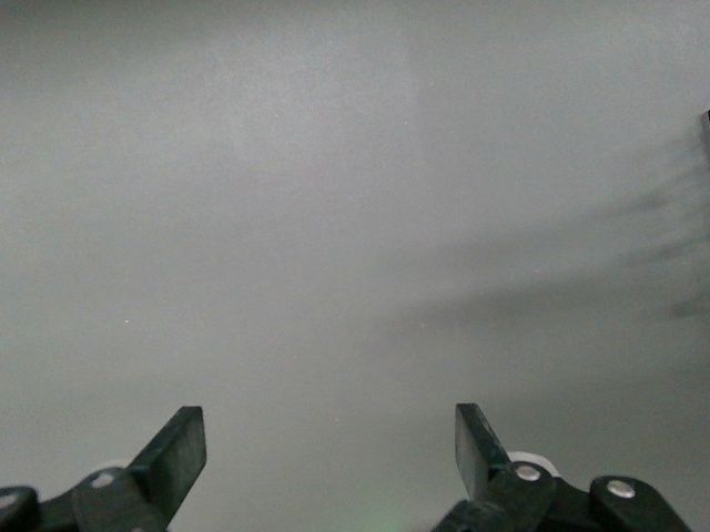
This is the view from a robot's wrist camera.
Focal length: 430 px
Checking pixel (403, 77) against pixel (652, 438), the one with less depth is pixel (403, 77).
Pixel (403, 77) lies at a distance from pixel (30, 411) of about 70.0 centimeters.
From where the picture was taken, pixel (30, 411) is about 63.0 centimeters away.
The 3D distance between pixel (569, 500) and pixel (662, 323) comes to 54.4 centimeters.
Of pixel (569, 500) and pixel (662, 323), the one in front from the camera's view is pixel (569, 500).
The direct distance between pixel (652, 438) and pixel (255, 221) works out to 59.8 centimeters.
